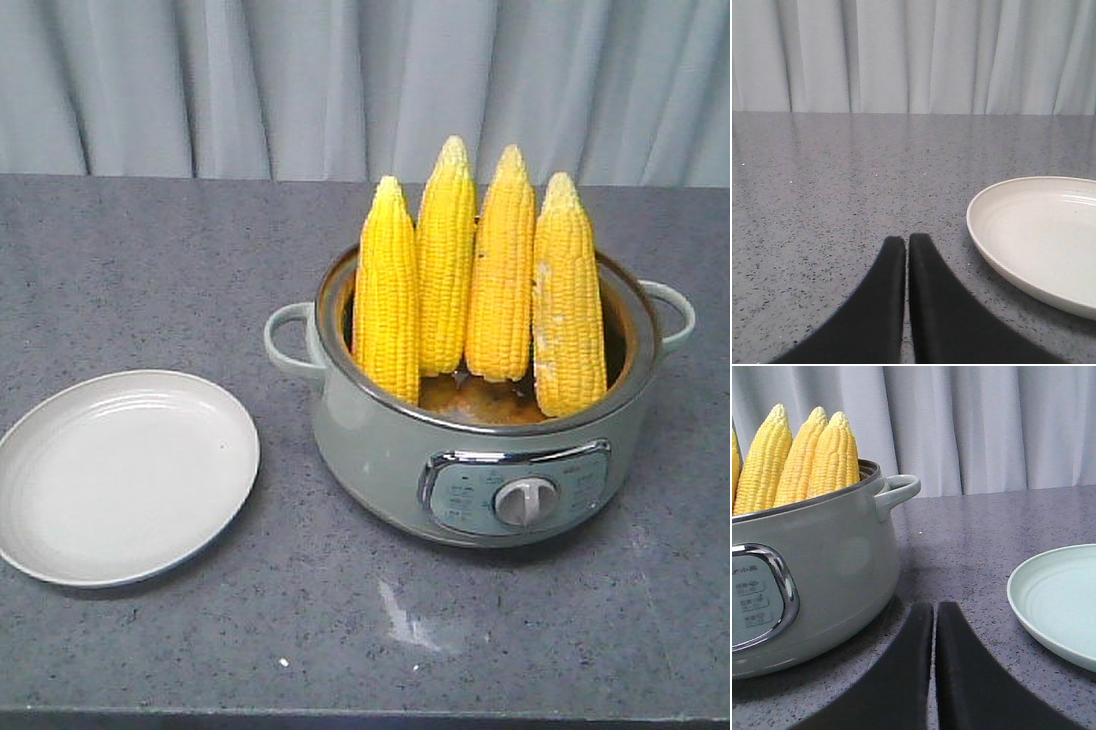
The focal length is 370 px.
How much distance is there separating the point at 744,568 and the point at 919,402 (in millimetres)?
552

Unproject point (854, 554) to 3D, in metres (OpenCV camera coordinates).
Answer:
(-0.046, 0.005, 0.298)

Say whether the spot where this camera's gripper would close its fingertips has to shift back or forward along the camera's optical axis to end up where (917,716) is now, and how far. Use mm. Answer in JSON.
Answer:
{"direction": "back", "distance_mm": 59}

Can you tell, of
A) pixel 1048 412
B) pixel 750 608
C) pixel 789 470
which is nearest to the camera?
pixel 750 608

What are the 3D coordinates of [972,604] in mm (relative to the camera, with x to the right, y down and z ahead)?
(57, 55, 366)

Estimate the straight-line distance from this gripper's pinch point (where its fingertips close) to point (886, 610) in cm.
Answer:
26.2

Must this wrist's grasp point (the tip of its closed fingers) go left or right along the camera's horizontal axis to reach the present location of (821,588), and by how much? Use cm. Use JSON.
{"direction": "left", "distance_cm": 7.4}

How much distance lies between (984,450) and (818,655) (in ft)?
1.79

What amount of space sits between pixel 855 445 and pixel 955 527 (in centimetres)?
23.7

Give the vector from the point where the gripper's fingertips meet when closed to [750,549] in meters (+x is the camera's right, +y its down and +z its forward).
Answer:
(-0.112, -0.026, 0.130)

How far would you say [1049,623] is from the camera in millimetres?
311

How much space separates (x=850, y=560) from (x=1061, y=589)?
201mm

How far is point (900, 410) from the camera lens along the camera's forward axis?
0.71 meters

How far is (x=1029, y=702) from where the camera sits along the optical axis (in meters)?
0.07

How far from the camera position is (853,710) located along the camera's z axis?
2.51 inches

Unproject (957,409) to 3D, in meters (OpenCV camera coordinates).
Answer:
(0.081, -0.259, 0.694)

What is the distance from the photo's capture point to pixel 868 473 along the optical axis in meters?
0.39

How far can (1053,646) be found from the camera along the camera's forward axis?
0.26 meters

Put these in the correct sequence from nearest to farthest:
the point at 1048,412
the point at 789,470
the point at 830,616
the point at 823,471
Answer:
the point at 830,616, the point at 823,471, the point at 789,470, the point at 1048,412

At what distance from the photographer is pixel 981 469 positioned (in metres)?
0.74

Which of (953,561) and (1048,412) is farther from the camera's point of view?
(1048,412)

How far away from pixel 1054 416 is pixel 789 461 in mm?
508

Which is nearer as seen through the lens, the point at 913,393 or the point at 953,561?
the point at 953,561

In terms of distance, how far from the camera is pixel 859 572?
0.30 meters

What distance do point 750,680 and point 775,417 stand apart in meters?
0.28

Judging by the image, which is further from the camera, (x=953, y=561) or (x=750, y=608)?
(x=953, y=561)

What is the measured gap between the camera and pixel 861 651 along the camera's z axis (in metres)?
0.32
